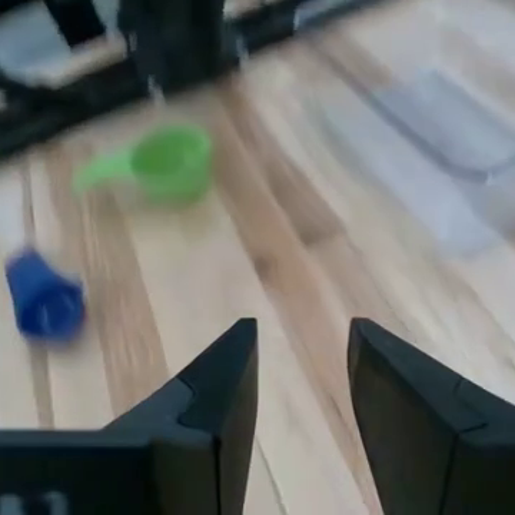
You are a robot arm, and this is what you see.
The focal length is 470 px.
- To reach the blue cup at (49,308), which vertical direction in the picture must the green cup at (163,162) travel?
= down
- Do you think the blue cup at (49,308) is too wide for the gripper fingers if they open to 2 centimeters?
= yes
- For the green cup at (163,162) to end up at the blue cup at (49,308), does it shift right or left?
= left
